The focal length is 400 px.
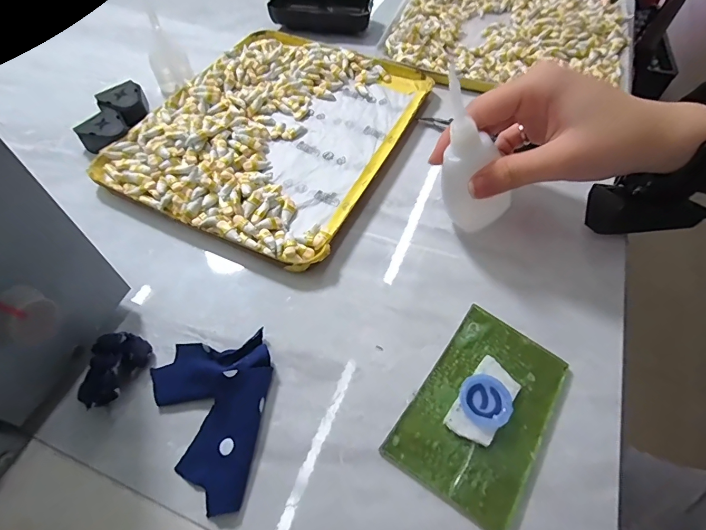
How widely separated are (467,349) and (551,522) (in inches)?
3.57

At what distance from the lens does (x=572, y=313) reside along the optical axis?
25.6 centimetres

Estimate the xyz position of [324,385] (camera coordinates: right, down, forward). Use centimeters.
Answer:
(-1.6, 6.9, 22.8)

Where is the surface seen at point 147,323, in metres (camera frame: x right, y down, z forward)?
(-0.128, 0.036, 0.249)

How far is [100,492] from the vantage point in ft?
0.641

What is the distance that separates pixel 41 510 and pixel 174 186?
0.663ft

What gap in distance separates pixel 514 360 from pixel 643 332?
1.061 m

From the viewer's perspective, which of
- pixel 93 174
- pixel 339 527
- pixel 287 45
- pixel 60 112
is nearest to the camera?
pixel 339 527

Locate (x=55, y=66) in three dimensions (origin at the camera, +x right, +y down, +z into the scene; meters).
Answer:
(-0.298, -0.199, 0.400)

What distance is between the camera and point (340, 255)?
0.278 metres

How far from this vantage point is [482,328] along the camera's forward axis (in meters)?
0.243

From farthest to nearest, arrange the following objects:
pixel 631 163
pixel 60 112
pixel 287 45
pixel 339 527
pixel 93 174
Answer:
pixel 287 45 > pixel 60 112 > pixel 93 174 > pixel 631 163 > pixel 339 527

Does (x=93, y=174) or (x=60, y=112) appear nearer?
(x=93, y=174)

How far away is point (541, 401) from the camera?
22.1cm

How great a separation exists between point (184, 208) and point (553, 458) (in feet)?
0.900

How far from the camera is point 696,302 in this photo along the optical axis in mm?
1042

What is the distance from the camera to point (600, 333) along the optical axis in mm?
248

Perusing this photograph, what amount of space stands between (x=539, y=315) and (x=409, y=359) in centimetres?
9.0

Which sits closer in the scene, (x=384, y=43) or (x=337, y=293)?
(x=337, y=293)

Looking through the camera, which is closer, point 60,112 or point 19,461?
point 19,461

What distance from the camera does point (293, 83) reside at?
14.61 inches

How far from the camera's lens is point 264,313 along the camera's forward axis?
252mm

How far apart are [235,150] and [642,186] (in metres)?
0.293
